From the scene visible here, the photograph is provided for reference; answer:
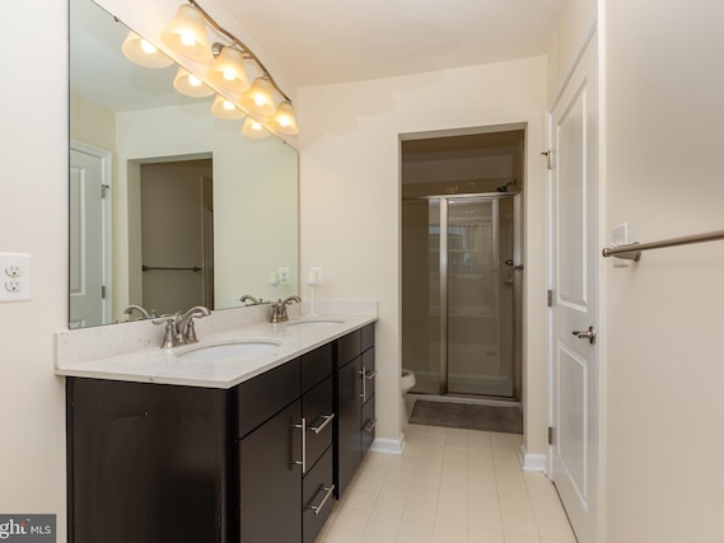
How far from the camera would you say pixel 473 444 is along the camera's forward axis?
7.46 feet

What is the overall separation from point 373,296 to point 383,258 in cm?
25

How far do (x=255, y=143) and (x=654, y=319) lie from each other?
6.25 feet

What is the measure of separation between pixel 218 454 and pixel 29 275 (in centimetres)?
68

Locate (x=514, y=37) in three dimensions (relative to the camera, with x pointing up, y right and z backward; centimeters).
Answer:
(123, 81, -182)

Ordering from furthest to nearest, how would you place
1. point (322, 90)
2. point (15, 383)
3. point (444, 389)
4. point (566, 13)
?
point (444, 389), point (322, 90), point (566, 13), point (15, 383)

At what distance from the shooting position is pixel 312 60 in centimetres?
208

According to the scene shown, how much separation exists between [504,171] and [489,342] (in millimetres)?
1732

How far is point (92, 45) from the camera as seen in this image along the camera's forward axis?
44.4 inches

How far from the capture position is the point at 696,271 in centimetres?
69

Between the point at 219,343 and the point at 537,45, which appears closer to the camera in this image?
the point at 219,343

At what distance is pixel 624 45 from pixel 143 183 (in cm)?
166

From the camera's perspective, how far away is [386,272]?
2.20m

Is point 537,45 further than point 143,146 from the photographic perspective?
Yes

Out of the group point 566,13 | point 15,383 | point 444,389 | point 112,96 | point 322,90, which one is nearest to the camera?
point 15,383

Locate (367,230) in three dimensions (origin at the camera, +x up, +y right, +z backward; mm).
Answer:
(258, 37, -2231)

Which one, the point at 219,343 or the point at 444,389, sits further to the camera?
the point at 444,389

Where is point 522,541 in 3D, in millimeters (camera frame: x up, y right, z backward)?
(-1114, 664, -1422)

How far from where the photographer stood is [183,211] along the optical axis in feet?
5.13

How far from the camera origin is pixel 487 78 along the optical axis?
6.69 ft

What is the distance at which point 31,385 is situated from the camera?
3.12ft

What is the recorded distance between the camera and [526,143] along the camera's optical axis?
2025 millimetres

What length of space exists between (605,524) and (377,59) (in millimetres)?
2379
